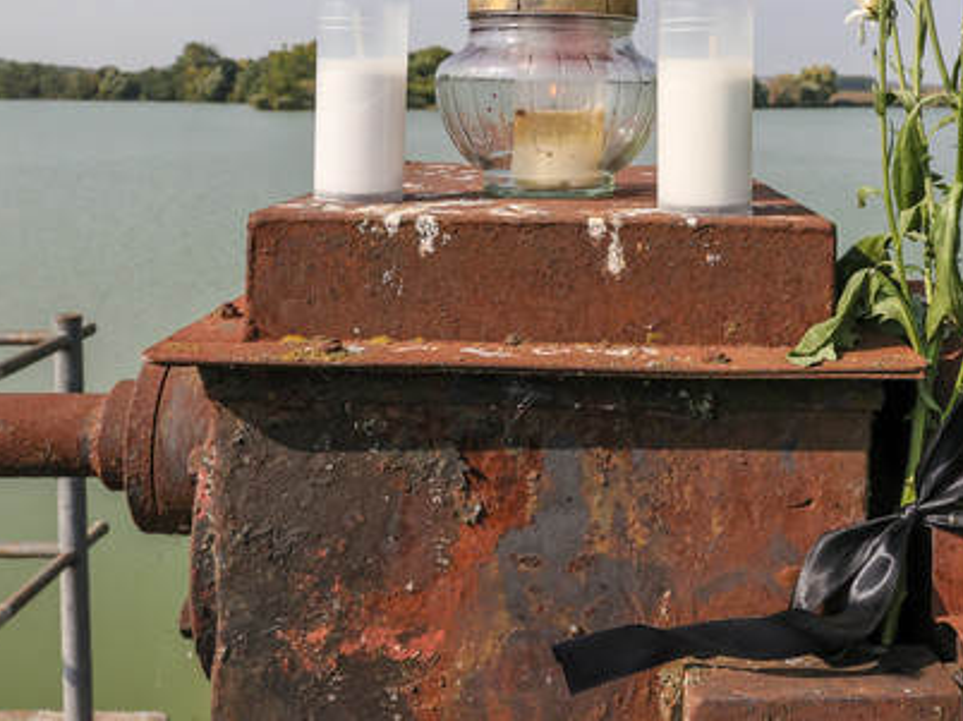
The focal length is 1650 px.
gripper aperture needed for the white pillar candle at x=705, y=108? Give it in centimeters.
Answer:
5.7
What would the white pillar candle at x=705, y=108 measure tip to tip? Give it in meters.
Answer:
0.129
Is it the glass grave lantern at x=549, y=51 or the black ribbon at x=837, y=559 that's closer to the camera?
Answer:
black ribbon
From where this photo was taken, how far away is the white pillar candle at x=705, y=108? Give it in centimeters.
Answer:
100.9
